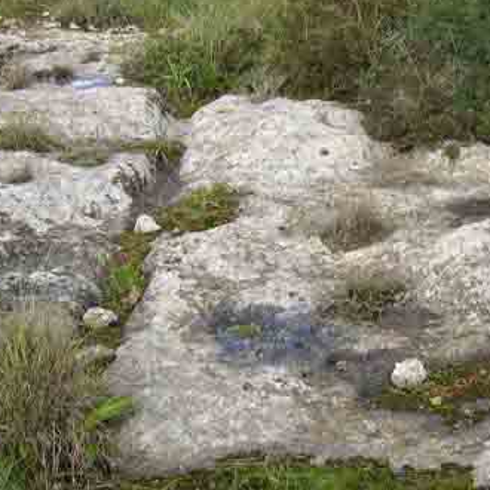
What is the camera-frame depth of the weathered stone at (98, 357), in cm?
432.0
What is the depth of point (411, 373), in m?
4.211
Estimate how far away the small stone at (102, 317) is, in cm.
465.2
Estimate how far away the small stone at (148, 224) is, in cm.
557.4
